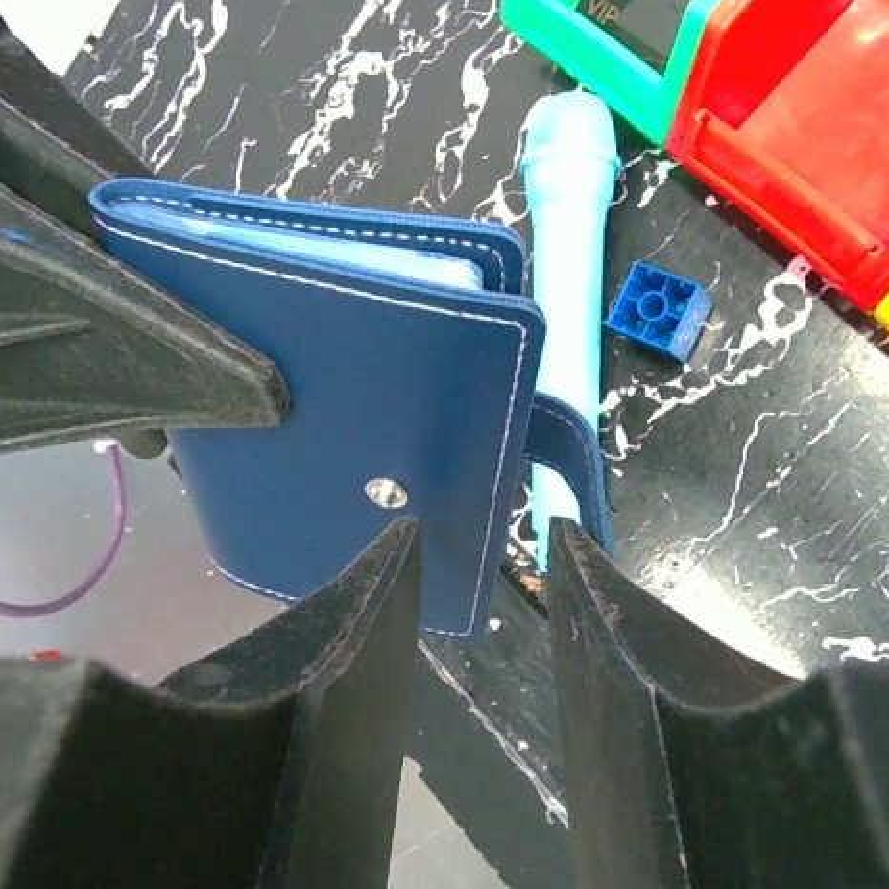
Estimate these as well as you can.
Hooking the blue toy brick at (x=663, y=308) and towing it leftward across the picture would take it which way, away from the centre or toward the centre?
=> Toward the centre.
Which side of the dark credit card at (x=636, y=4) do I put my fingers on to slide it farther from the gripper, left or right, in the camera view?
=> Left.
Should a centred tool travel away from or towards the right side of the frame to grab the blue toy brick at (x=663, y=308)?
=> Towards.
